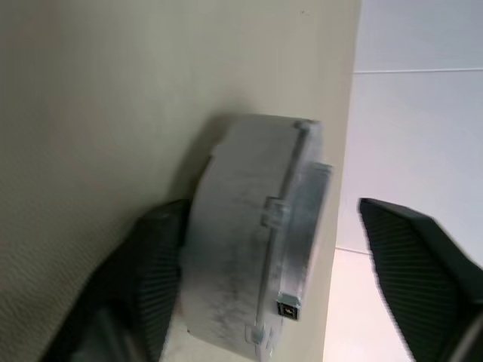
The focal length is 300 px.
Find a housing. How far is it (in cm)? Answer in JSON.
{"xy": [256, 250], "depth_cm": 8.1}
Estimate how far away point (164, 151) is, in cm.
9.2
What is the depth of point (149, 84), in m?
0.08
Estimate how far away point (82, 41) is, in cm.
6.5
